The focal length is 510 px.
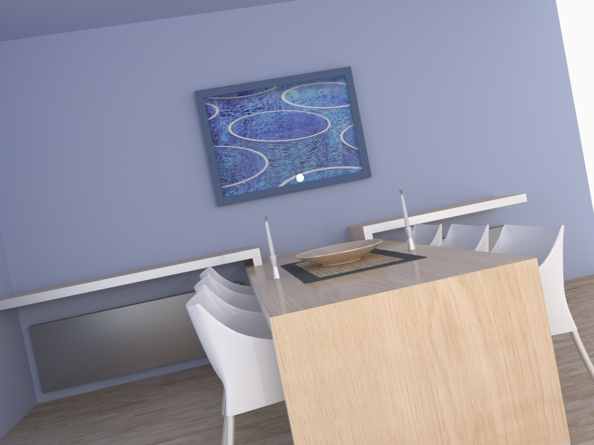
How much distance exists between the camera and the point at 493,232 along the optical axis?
14.0ft

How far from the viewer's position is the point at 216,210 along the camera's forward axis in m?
4.04

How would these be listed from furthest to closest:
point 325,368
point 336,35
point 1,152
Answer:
point 336,35 → point 1,152 → point 325,368

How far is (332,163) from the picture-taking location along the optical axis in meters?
4.09

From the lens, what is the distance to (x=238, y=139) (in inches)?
157

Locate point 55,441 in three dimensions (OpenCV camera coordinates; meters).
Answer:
(-1.40, 1.28, 2.99)

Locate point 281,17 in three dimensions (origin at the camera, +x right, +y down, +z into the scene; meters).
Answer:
(-0.12, -1.64, 4.10)

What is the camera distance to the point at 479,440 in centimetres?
186

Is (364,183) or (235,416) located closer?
(235,416)

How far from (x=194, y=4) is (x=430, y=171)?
2.27 metres

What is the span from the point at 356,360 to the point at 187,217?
98.8 inches

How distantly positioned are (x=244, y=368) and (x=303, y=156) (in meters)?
2.42

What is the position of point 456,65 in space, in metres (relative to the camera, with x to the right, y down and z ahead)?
(1.33, -1.31, 4.31)

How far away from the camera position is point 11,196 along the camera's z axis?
3823mm

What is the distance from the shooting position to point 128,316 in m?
3.86

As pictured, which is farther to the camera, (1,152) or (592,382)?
(1,152)

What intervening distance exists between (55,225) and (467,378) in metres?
3.21

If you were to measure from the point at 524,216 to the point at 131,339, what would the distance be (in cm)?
336

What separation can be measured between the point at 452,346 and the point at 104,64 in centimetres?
334

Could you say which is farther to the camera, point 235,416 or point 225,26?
point 225,26

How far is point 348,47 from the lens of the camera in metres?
4.18

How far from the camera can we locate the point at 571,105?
4.46m

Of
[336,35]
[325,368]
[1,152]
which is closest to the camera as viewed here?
[325,368]
